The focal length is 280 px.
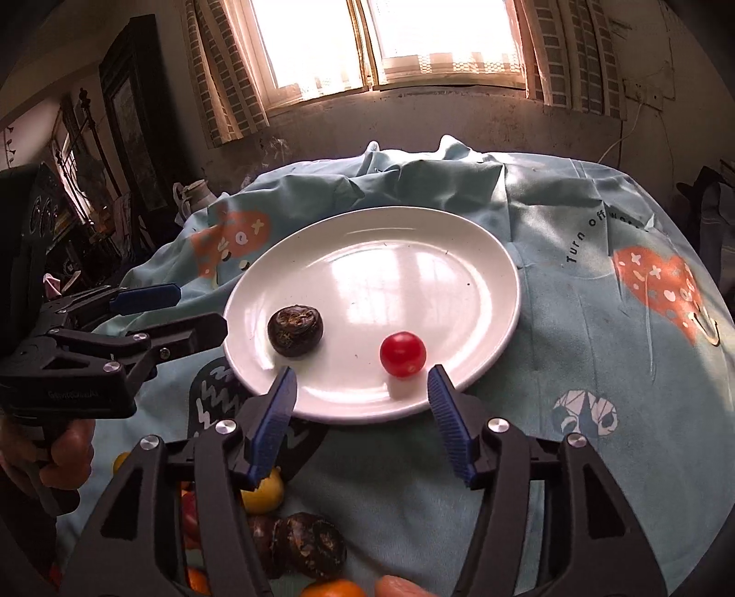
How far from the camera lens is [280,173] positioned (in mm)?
622

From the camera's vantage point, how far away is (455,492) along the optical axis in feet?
0.405

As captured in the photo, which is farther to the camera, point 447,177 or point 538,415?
point 447,177

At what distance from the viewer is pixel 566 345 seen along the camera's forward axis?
0.162 meters

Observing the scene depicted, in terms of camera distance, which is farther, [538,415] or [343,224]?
[343,224]

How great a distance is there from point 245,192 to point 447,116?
786 mm

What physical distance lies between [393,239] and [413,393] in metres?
0.188

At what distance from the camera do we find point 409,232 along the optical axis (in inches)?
11.93

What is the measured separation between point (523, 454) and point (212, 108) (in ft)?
4.052

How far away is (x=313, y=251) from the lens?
315 mm

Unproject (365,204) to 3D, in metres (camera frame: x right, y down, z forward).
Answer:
(0.002, -0.123, 0.350)

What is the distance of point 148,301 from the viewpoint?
6.50 inches

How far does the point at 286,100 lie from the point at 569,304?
4.025 ft

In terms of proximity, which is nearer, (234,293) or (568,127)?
(234,293)

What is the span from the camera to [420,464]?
14.1 centimetres

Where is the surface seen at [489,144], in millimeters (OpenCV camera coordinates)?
(440, -544, 810)

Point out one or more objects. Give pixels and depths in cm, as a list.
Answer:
- white plate (413,256): 28.3 cm
- red cherry tomato (403,355): 17.2 cm

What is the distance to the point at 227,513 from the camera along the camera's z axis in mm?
42
